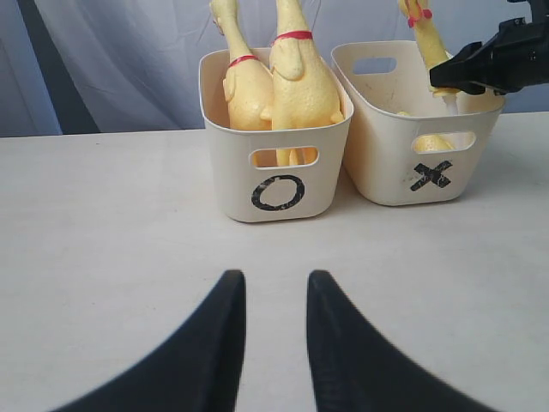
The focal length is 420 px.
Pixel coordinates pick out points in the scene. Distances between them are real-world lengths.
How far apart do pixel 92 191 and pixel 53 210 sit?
5.4 centimetres

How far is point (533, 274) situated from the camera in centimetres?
48.7

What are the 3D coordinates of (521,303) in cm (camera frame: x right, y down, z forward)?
(26.4, 12.4, 45.4)

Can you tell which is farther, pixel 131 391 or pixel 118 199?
pixel 118 199

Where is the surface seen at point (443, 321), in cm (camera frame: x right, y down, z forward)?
(17.3, 13.8, 43.5)

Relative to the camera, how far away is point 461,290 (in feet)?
1.531

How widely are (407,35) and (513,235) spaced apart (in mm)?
456

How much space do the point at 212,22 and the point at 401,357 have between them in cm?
78.6

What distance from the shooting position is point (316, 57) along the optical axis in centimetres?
51.7

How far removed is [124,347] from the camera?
0.406 meters

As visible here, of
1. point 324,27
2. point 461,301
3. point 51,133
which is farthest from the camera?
point 51,133

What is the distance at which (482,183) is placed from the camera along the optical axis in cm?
62.1

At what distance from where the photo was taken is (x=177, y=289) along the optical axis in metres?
0.460

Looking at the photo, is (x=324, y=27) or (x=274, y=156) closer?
(x=274, y=156)

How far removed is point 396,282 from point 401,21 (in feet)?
1.782

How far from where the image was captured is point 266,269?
1.594 ft

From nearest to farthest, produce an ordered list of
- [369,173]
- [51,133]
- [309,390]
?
[309,390]
[369,173]
[51,133]

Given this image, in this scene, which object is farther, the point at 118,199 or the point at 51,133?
the point at 51,133

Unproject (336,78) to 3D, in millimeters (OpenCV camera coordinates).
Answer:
(80, -137, 536)

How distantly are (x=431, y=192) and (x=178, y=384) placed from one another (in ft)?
1.804

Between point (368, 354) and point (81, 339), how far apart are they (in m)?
0.410

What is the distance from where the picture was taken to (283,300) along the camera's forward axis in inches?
17.80

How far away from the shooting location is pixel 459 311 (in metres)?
0.445
